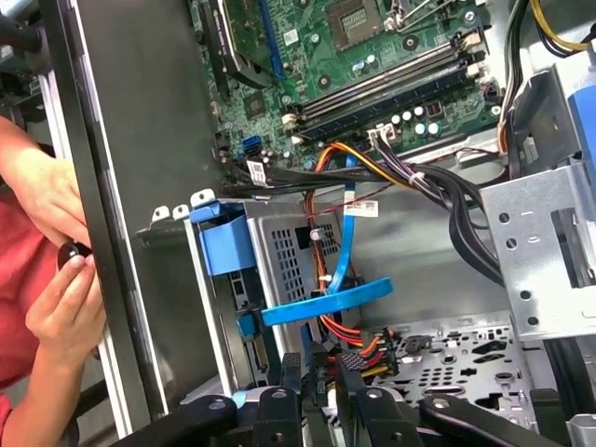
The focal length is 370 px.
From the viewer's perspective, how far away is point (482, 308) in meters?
0.294

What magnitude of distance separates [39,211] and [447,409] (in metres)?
0.508

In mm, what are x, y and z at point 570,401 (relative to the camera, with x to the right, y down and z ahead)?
(109, 69, 145)

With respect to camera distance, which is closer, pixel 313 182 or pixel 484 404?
pixel 484 404

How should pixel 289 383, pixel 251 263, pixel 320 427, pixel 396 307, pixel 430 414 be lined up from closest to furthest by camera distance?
1. pixel 430 414
2. pixel 289 383
3. pixel 320 427
4. pixel 251 263
5. pixel 396 307

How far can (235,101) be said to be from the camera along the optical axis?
36.3 centimetres

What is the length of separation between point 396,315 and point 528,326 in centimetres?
19.1

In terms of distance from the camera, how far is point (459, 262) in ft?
0.980

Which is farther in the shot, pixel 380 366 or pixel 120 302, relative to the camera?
pixel 120 302

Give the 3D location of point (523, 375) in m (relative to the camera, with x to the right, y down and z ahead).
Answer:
(0.122, 0.079, 0.196)

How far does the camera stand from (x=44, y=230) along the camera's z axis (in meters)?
0.471

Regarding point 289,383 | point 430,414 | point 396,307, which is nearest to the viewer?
point 430,414

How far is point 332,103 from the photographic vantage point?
0.313 m

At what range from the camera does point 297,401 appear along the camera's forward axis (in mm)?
107

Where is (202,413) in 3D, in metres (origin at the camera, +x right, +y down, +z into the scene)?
(-0.026, 0.053, 0.104)

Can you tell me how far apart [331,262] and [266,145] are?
13.4cm

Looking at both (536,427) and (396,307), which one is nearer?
(536,427)

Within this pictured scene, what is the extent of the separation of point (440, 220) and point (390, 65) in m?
0.131

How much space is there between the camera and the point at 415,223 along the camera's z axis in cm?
31.3

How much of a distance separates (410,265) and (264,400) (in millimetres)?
236

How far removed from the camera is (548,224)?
134 mm

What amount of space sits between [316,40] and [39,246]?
60.8 centimetres

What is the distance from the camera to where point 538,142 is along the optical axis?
200 mm
